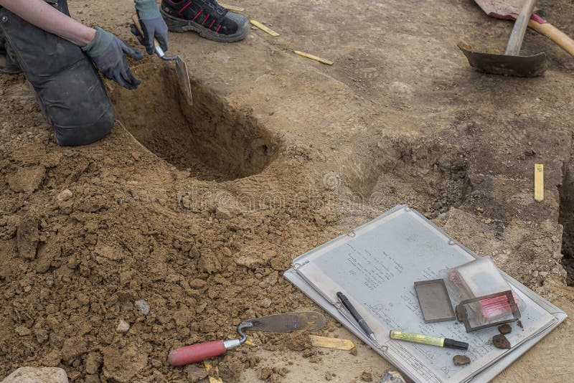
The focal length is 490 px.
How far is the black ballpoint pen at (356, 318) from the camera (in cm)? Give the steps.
Edge pixels: (337, 291), (375, 340)
Physical size across the line of sight: about 28.0 cm
Size in pixels = sqrt((375 - 337)^2 + (340 - 291)^2) = 62 px
Distance = focal length * physical size / size in pixels = 490 * 28.0 / 62 = 221.3 cm
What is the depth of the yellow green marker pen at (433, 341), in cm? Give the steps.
Edge pixels: (389, 334), (468, 346)
Physical size across the line of sight: about 34.4 cm
Size in pixels = sqrt((468 - 389)^2 + (346 - 334)^2) = 80 px
Distance = focal length * physical size / size in pixels = 490 * 34.4 / 80 = 210.7 cm
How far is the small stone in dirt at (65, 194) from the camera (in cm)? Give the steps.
Edge pixels: (57, 200), (72, 191)
Physical size across the line of sight: about 9.2 cm
Size in pixels = sqrt((72 - 57)^2 + (200 - 191)^2) = 17 px
Distance = focal length * physical size / size in pixels = 490 * 9.2 / 17 = 265.2 cm
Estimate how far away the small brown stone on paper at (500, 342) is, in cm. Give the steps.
Edge pixels: (491, 342), (510, 342)
Physical size across the line of sight: about 7.9 cm
Size in pixels = 510 - 491 = 19 px
Distance = focal length * physical size / size in pixels = 490 * 7.9 / 19 = 203.7 cm
